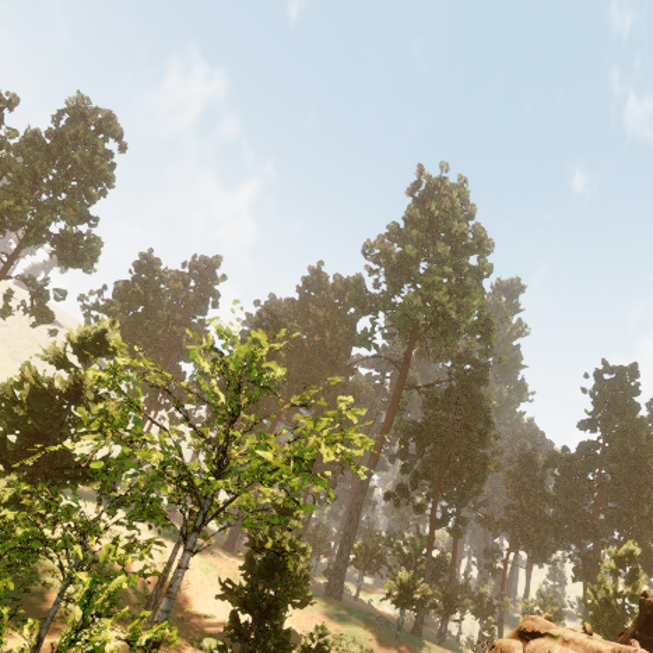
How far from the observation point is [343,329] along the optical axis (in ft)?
184

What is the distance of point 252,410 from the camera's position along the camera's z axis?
47.8 meters

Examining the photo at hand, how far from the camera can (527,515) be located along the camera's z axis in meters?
51.9

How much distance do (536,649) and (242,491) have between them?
28.9 ft

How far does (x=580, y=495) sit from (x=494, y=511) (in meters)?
18.1

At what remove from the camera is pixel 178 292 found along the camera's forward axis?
54218 millimetres

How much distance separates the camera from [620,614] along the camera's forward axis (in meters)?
26.9

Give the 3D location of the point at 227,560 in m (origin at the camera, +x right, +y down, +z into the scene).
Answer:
(-8.77, 21.12, 39.74)

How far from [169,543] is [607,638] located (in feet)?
106

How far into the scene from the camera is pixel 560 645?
10347mm

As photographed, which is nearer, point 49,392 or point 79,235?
point 49,392

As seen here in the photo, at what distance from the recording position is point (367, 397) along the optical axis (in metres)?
66.2

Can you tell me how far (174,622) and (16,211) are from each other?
99.8ft

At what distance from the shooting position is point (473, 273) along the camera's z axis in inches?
2087

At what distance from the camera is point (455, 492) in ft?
157

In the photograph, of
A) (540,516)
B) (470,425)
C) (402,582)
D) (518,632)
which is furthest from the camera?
(540,516)

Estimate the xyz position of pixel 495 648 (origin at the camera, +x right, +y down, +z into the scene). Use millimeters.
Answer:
(4617, 8762, 11168)

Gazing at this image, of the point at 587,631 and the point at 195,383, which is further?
the point at 195,383

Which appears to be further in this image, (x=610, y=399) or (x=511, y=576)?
(x=511, y=576)

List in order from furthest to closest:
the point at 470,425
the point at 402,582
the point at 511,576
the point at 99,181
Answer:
the point at 511,576, the point at 470,425, the point at 99,181, the point at 402,582

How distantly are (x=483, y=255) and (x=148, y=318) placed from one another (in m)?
40.4

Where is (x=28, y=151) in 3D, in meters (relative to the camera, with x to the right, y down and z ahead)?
(-23.12, -13.51, 38.69)

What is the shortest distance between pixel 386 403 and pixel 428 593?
3872 cm
